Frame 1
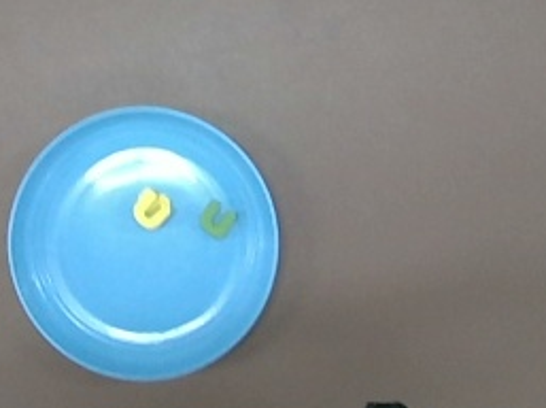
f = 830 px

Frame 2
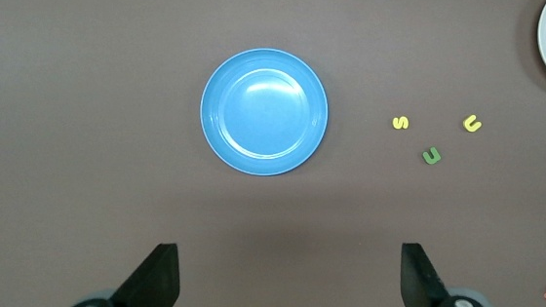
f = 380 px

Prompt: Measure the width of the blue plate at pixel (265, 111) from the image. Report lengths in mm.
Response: 198 mm

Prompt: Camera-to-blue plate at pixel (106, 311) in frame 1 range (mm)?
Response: 611 mm

